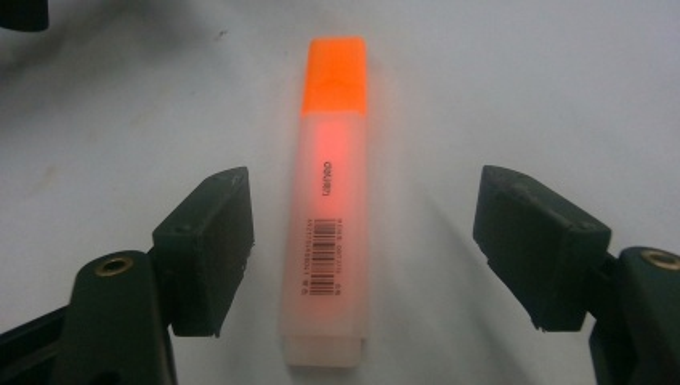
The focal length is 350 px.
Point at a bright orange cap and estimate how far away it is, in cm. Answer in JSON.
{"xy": [335, 61], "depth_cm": 13.6}
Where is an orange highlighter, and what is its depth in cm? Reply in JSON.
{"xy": [324, 303], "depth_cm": 9.5}
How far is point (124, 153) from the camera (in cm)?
14.2
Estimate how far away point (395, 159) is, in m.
0.131
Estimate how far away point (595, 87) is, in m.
0.140
